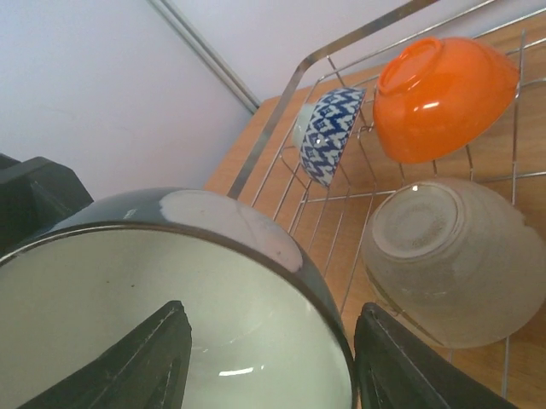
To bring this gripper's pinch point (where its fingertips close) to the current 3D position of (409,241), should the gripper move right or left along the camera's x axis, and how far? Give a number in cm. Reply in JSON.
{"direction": "right", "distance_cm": 8.5}

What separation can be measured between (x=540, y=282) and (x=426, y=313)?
6.4 cm

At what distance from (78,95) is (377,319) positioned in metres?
0.700

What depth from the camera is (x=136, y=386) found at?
2.43 inches

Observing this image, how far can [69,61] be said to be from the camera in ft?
1.992

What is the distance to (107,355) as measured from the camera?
62 mm

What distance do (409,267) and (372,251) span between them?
0.097 feet

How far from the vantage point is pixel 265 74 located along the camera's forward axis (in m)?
0.727

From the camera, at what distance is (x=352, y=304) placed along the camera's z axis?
0.309 metres

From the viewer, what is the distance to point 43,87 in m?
0.587

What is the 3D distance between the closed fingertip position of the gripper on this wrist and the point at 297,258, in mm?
19

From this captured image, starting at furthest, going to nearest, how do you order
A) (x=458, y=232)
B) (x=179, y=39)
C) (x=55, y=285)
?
(x=179, y=39) > (x=458, y=232) > (x=55, y=285)

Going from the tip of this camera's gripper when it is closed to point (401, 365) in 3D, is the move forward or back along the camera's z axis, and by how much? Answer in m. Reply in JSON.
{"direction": "back", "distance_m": 0.032}

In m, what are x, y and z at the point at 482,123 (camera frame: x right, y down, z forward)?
(0.151, -0.056, 0.236)

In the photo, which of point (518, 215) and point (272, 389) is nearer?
point (272, 389)

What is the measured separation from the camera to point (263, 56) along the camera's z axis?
68.4 cm

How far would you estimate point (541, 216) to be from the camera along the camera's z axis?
0.248 m

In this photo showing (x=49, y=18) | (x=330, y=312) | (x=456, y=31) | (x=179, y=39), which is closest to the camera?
(x=330, y=312)

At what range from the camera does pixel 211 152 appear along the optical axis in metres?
0.787

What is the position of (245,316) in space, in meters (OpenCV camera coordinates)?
(-0.010, 0.045, 0.131)

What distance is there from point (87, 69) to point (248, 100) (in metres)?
0.349

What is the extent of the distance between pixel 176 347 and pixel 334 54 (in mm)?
593

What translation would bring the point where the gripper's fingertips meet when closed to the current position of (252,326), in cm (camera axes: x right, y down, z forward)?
(-0.8, 1.5, 3.5)

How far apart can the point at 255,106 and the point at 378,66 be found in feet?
1.166

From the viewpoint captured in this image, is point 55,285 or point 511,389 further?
point 511,389

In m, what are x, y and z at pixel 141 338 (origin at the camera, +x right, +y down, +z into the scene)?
(-0.027, 0.028, 0.069)

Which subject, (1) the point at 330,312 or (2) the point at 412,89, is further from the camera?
(2) the point at 412,89
